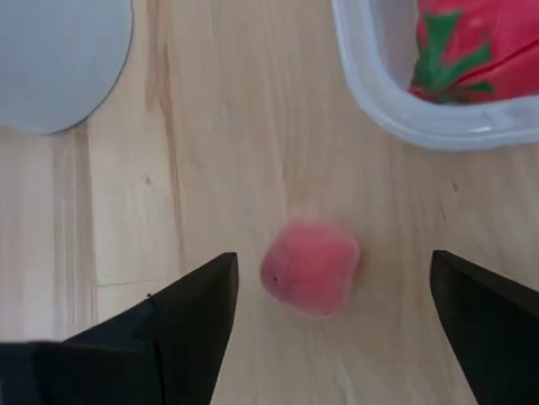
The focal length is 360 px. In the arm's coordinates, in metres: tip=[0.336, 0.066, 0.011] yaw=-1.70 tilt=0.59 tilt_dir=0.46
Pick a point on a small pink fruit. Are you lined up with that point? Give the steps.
Small pink fruit: at (310, 267)
Where the gripper would land: (331, 266)
Error right in the image ≈ -0.005 m
Error up in the image ≈ -0.001 m
Image right, in the arm's axes = (cos(yaw), sin(yaw)) = (cos(-1.70), sin(-1.70)) = (-0.129, -0.992)
Image up, in the arm's axes = (-sin(yaw), cos(yaw)) = (0.992, -0.129)
Move = error right × image right + error up × image up = -0.005 × (-0.129, -0.992) + (-0.001) × (0.992, -0.129) = (0.000, 0.005) m
Goal = tip + move = (0.336, 0.066) + (0.000, 0.005) = (0.336, 0.071) m
Distance to move = √(0.000² + 0.005²) = 0.005 m
Lined up (within 0.02 m)? 0.005 < 0.02, so yes
